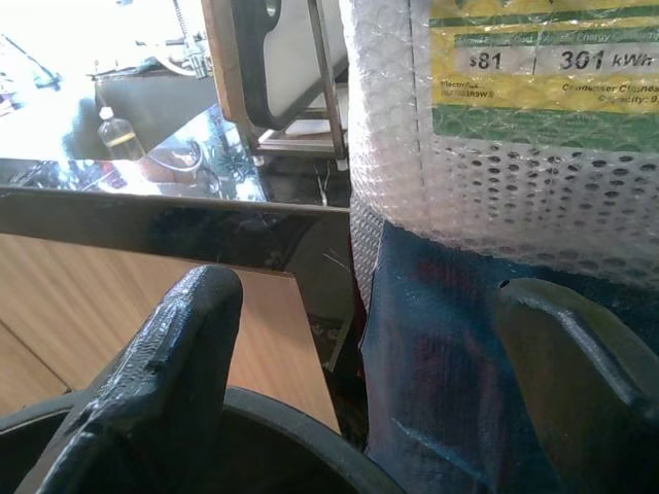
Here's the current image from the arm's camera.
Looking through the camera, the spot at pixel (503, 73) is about 144 mm away.
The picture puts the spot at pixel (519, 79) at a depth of 143 mm.
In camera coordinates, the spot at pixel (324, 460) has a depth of 141 mm.
